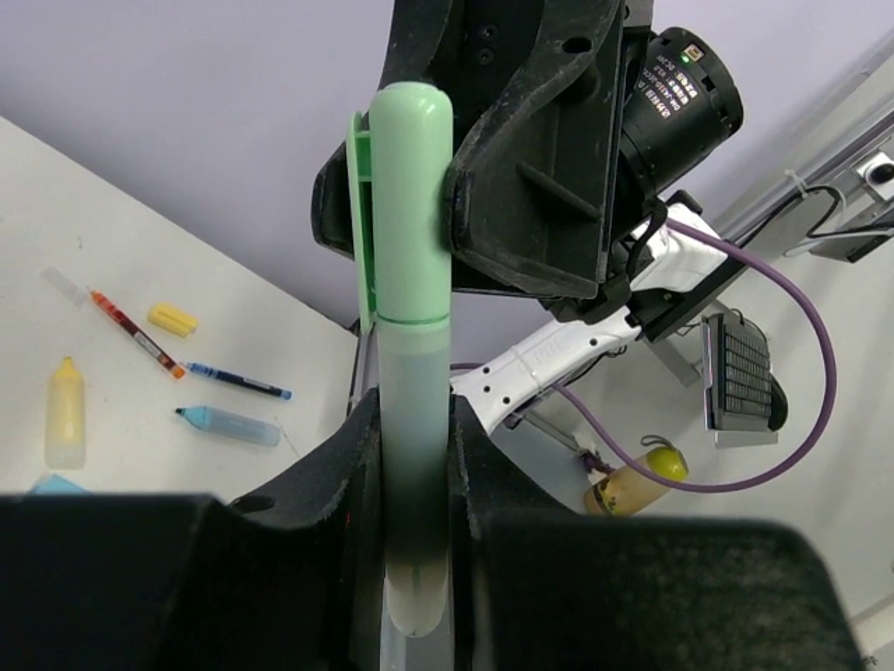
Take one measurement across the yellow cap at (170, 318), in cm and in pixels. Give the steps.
True span ≈ 4.6 cm
Edge pixels: (150, 308), (193, 330)
Span in the image = √((193 - 150)² + (330 - 308)²) = 48 px
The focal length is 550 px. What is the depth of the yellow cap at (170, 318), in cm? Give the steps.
Distance from the camera = focal length · true span / span in the image = 550 · 4.6 / 48 = 52.7 cm
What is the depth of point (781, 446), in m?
1.170
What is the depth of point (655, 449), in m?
0.871
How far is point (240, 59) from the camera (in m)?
0.607
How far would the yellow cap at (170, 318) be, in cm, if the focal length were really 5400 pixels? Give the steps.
Distance from the camera = focal length · true span / span in the image = 5400 · 4.6 / 48 = 517.5 cm
